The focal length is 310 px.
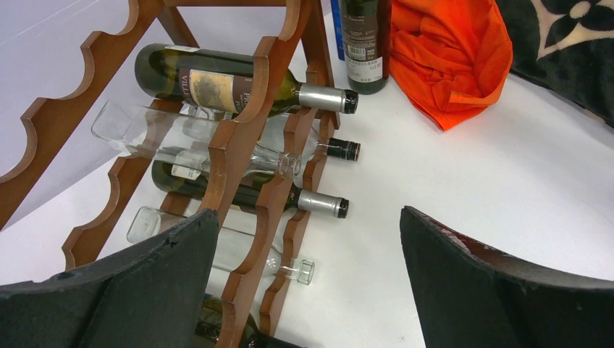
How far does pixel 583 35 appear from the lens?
1.357ft

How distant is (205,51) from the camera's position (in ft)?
1.297

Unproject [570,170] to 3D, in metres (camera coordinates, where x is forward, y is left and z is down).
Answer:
(0.433, -0.361, -0.006)

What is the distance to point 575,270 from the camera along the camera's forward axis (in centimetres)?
37.5

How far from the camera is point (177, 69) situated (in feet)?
1.300

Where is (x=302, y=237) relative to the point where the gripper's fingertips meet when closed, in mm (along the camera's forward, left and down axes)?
(302, 12, 72)

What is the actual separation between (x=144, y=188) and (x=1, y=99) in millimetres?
229

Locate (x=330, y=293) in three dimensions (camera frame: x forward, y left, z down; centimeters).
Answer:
(41.4, -2.4, 15.8)

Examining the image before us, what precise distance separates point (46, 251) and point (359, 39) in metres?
0.622

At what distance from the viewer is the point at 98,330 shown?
65 mm

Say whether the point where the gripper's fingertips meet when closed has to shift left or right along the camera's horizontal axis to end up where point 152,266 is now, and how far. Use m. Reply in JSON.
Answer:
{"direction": "left", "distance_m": 0.042}

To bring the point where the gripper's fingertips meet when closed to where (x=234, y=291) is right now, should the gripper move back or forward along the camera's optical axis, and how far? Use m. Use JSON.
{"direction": "forward", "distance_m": 0.138}

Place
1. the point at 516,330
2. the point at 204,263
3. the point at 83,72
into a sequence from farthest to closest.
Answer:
the point at 83,72 → the point at 204,263 → the point at 516,330

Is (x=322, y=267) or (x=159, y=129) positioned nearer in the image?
(x=159, y=129)

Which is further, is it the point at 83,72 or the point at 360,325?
the point at 83,72

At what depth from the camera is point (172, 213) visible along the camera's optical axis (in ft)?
1.485

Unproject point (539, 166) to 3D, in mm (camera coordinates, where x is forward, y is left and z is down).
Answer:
(444, -326, -12)

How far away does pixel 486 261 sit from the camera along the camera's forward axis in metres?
0.083

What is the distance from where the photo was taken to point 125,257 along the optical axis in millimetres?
88

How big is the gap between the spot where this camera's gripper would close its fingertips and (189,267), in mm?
58

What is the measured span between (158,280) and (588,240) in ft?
1.620

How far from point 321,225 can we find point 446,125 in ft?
0.821

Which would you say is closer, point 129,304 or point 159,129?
point 129,304

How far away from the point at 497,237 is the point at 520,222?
0.039 metres

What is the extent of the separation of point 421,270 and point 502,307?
0.162 feet

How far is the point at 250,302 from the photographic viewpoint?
0.310m

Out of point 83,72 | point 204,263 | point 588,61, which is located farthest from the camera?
point 83,72
